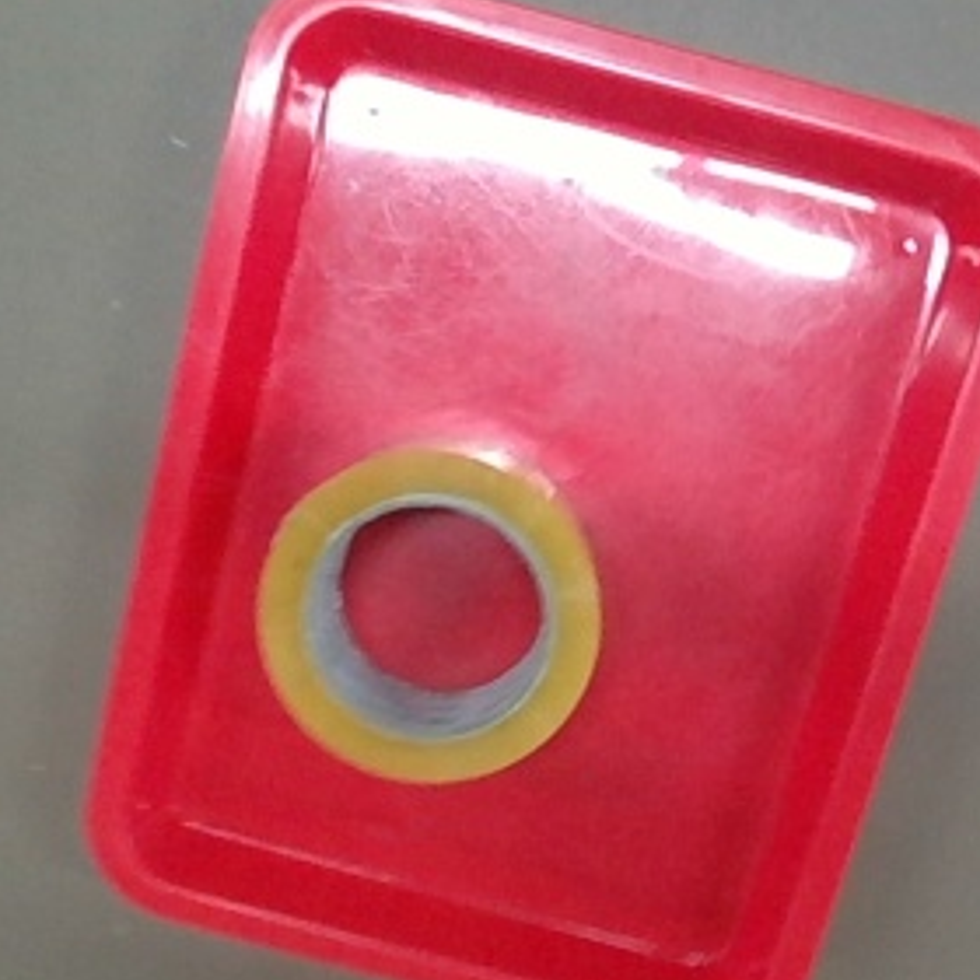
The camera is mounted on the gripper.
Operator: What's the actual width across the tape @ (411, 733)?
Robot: Around 0.116 meters.
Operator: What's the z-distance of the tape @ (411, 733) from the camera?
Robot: Around 0.473 meters.
